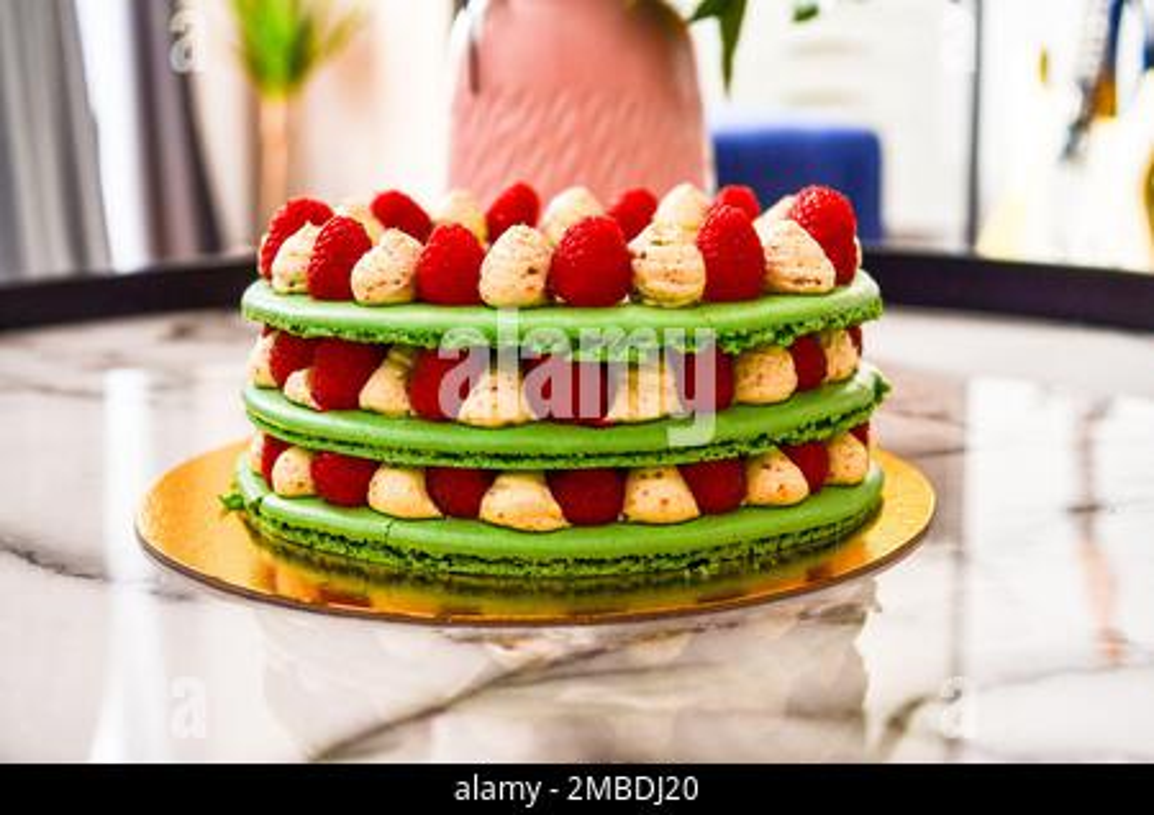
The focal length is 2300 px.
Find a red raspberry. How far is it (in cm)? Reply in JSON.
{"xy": [829, 226], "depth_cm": 68.6}
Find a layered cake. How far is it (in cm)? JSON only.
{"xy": [560, 380], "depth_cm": 63.7}
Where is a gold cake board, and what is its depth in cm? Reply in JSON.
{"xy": [367, 590], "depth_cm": 63.0}
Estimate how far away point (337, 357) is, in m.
0.660
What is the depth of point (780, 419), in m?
0.661
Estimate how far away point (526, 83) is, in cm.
87.9
